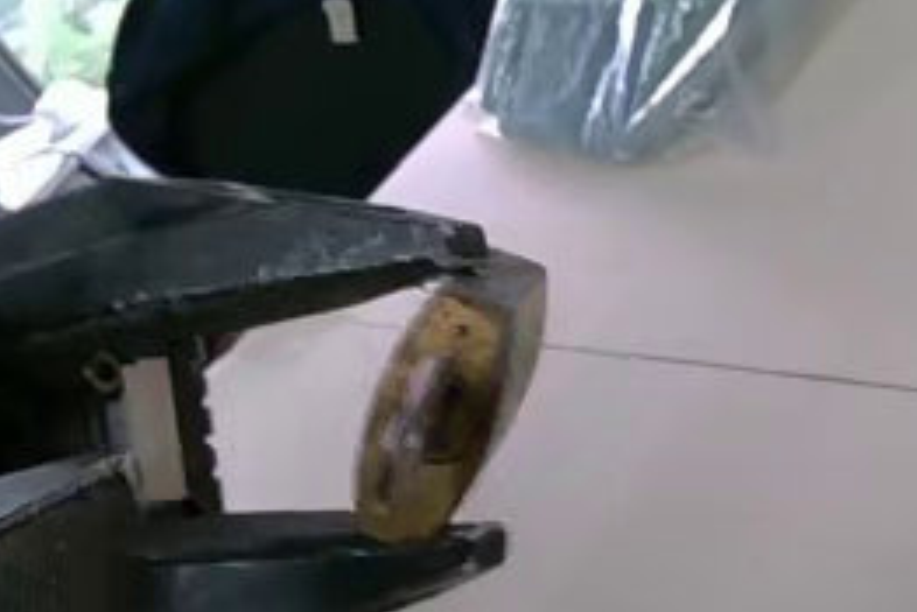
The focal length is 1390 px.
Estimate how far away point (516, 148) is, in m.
0.62
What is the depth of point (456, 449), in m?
0.13
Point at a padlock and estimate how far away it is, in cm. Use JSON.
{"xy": [442, 403], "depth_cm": 12.7}
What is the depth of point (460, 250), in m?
0.13
